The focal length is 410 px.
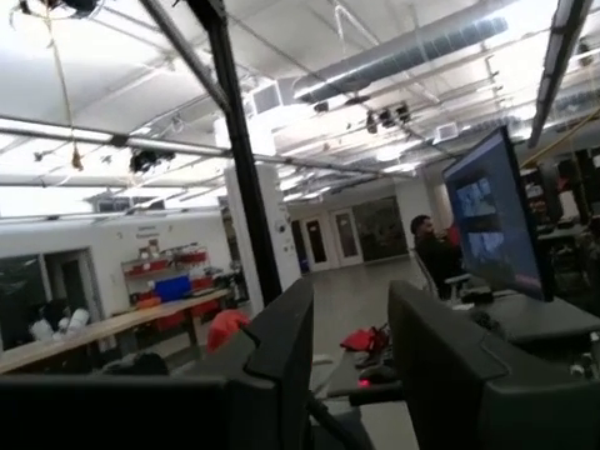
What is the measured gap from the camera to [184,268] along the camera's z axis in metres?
5.53

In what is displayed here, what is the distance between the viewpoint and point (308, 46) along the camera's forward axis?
3.81 meters

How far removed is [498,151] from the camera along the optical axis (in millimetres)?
1005

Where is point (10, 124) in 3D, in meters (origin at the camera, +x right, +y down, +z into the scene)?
(-1.605, -0.560, 2.278)

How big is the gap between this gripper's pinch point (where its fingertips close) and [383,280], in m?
5.11

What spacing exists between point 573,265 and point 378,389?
335.4cm

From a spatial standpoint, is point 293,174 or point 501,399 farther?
point 293,174

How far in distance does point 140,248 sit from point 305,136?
8.697ft

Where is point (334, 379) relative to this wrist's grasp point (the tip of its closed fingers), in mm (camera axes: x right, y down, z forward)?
(97, 473, 1176)

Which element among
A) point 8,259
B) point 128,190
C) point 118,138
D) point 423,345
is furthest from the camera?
point 128,190

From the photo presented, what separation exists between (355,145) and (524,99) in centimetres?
225.3

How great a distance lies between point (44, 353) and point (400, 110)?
4.50 meters

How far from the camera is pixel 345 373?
130.7 cm

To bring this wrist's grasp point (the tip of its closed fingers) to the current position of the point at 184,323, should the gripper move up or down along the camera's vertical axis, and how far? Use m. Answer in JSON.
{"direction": "down", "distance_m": 1.058}

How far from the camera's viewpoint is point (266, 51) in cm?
369.4

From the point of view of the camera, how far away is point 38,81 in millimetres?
3218

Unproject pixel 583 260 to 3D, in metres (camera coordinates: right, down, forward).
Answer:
(2.602, 0.326, 3.608)

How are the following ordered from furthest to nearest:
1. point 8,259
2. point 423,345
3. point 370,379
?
point 8,259 > point 370,379 > point 423,345

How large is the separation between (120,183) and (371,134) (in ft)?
11.23

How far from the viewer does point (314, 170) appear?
5.49 meters

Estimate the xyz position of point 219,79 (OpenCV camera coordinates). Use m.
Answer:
(-0.159, -0.290, 0.809)

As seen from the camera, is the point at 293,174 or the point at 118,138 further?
the point at 293,174

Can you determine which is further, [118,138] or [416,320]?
[118,138]

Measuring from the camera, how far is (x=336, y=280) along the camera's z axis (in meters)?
5.22

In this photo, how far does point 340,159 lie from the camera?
5529 mm

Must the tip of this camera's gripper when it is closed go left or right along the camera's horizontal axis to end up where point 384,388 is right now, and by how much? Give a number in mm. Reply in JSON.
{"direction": "right", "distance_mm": 230}

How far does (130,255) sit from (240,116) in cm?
510.6
